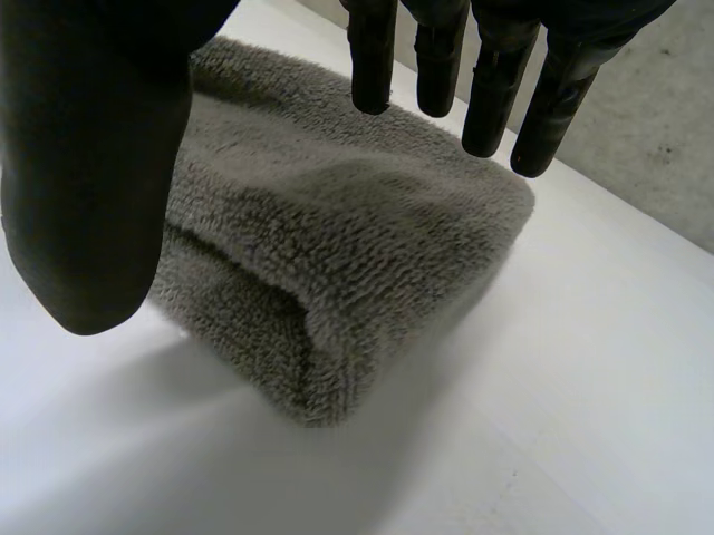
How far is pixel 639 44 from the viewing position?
0.542 meters

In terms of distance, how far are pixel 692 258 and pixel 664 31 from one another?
0.905 ft

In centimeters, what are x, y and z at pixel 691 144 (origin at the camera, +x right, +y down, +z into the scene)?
(41.6, -14.7, 53.5)

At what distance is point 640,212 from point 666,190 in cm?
3.9

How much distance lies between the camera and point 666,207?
22.25 inches

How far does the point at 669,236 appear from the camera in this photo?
53.0 centimetres

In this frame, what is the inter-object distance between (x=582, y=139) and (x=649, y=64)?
0.368ft

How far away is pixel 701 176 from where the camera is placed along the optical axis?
536mm

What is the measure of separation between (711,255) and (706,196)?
73mm

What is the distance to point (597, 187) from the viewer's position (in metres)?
0.579

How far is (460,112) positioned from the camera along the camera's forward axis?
0.628m

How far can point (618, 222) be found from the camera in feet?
1.649

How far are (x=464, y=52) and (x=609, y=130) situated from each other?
0.244 meters

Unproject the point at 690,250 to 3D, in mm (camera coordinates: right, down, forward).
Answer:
(399, -16, 515)

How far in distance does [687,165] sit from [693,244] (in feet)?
0.324

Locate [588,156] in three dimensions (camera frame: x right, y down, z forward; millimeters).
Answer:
(328, -149, 607)

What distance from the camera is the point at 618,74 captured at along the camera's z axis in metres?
0.563

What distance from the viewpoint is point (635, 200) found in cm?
58.5
